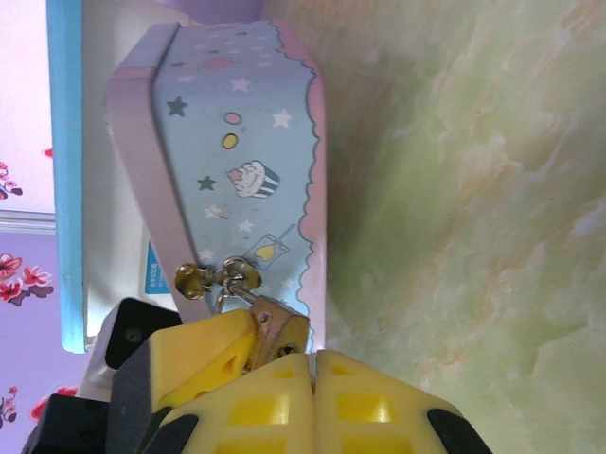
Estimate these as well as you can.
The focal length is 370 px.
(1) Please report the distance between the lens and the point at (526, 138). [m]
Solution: about 0.13 m
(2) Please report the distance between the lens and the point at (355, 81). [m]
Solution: about 0.25 m
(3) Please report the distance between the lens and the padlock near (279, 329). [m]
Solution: about 0.12 m
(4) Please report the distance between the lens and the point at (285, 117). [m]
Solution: about 0.12 m
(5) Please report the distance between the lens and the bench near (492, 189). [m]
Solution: about 0.14 m
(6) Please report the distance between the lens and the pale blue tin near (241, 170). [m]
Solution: about 0.14 m
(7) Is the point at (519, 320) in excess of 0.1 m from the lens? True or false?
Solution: true
